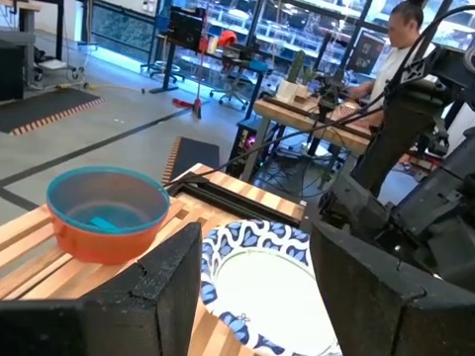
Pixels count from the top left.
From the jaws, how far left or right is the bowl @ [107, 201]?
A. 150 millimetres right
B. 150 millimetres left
B. 150 millimetres left

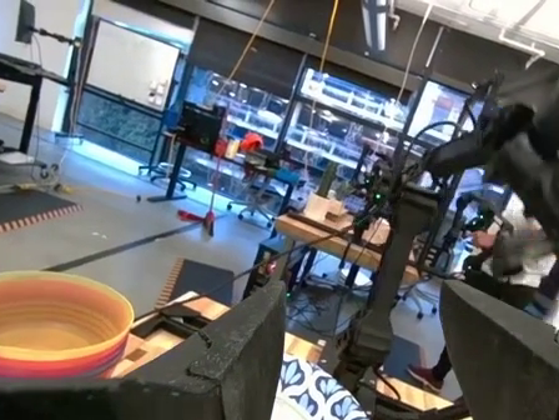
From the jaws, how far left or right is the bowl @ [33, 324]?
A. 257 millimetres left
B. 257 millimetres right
A. 257 millimetres left

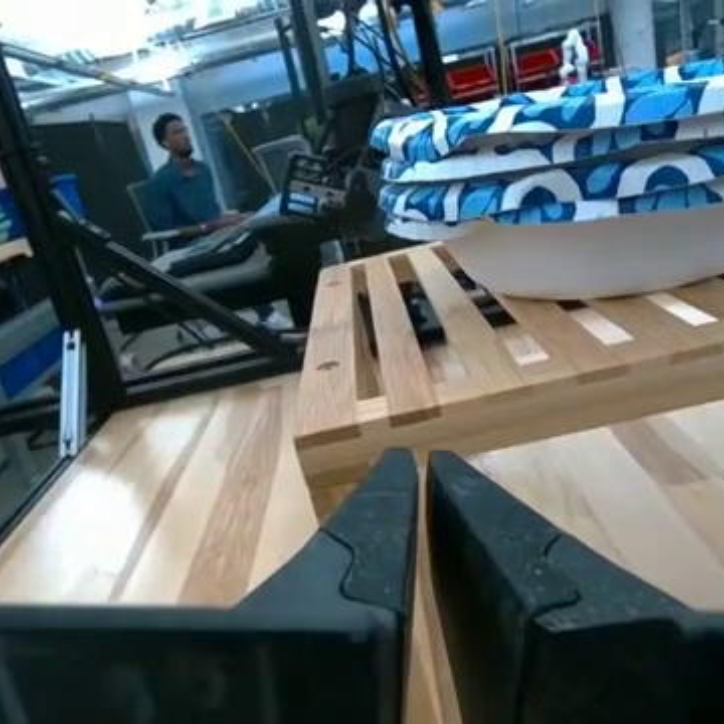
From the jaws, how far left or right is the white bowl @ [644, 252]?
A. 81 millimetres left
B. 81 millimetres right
B. 81 millimetres right

